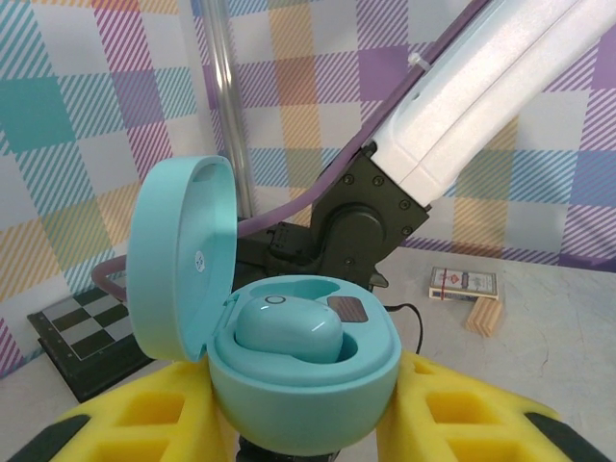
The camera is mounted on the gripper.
What is the depth value of the card box at [464, 283]? Reply in plain English. I'd estimate 52.9 centimetres.
Looking at this photo, what's the depth of the teal charging case at [304, 377]? Reply in plain English. That's 6.0 centimetres.
So how far away from us is the point at [260, 187] in this picture? Reply in plain English. The point at [260, 187] sits about 89.0 centimetres away.
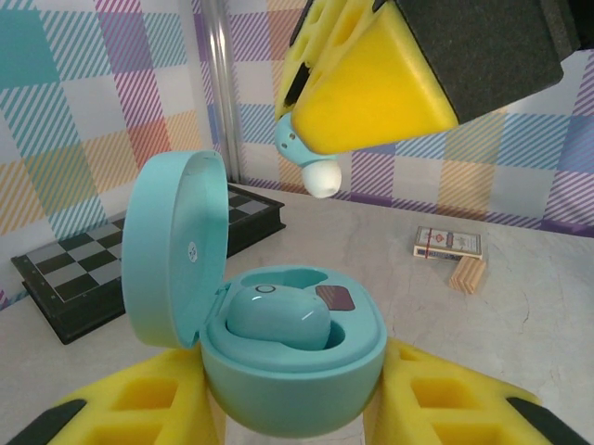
What is the depth value of the open teal charging case at [297, 372]? Reply in plain English. I'd estimate 6.0 centimetres.
Looking at this photo, what's the depth of the point at [59, 194]? Reply in plain English. That's 54.1 centimetres.
So how far away from us is the point at [353, 40] in this picture? Reply in plain English. The point at [353, 40] sits about 8.1 centimetres away.
